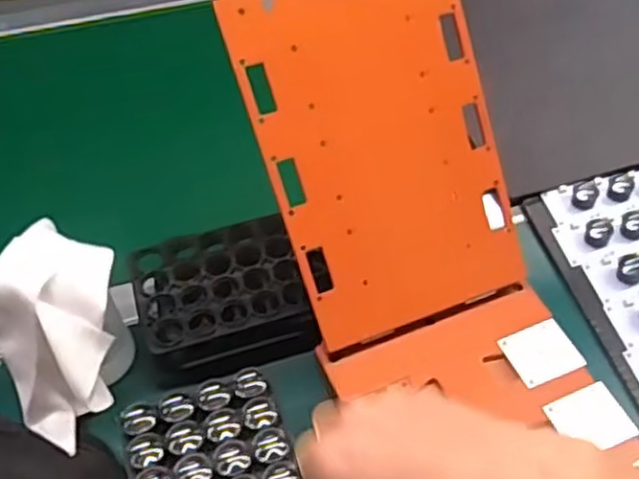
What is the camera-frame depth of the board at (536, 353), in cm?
49.8
